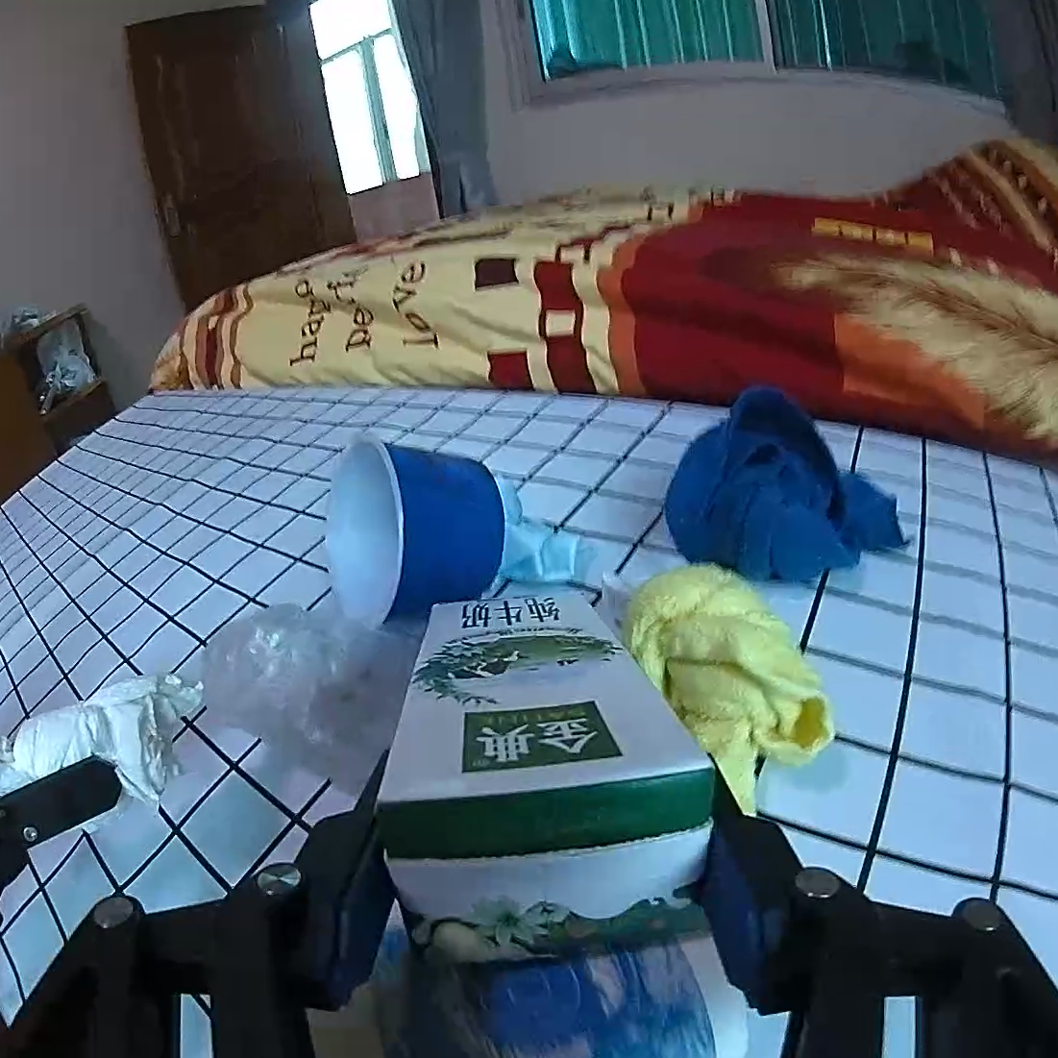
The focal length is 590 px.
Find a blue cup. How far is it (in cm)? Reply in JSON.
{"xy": [418, 521], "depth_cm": 21.0}
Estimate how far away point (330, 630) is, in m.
0.20
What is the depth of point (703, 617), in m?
0.17
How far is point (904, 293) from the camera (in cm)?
33.0
